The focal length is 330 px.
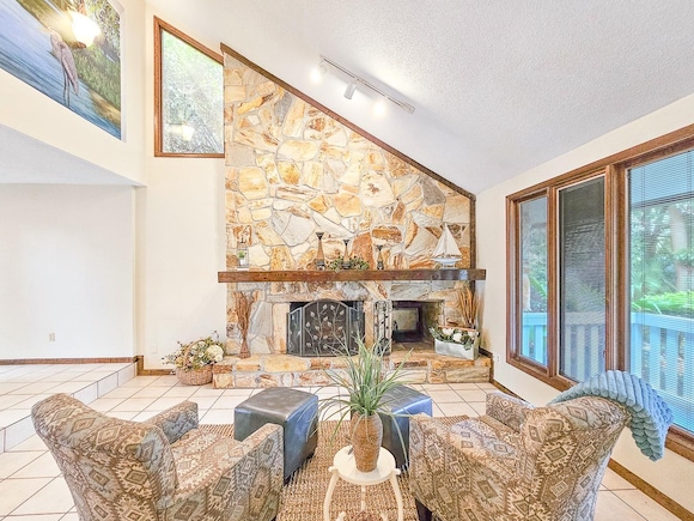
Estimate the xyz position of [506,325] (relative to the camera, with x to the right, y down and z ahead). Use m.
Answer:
(1.70, 0.69, 3.55)

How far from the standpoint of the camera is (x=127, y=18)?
3946mm

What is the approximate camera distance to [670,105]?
1891 millimetres

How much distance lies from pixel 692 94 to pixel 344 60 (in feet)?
7.92

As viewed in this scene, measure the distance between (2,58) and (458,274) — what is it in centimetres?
441

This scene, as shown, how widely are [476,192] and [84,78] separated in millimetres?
4379

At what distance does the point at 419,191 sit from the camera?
4.32 m

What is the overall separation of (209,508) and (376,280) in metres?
3.04

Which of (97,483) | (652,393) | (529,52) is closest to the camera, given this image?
(97,483)

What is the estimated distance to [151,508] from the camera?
1068 millimetres

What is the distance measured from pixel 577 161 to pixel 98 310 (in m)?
5.21

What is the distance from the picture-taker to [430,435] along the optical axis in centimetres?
157

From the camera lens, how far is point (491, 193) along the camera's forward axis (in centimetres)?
393

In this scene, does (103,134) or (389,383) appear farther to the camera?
(103,134)

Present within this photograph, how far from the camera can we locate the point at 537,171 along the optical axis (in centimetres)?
308

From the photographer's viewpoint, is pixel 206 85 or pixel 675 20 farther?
pixel 206 85

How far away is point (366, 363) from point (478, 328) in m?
3.28

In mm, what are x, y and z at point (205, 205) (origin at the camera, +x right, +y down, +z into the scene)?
(-1797, -693, 4221)

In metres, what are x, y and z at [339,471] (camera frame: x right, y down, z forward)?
(-0.03, 0.82, 1.28)

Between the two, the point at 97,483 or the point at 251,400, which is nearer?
the point at 97,483

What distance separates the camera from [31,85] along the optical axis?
258 centimetres

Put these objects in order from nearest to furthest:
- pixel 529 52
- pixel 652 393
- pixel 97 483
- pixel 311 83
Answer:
pixel 97 483 < pixel 652 393 < pixel 529 52 < pixel 311 83

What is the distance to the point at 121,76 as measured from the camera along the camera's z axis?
3.83 m
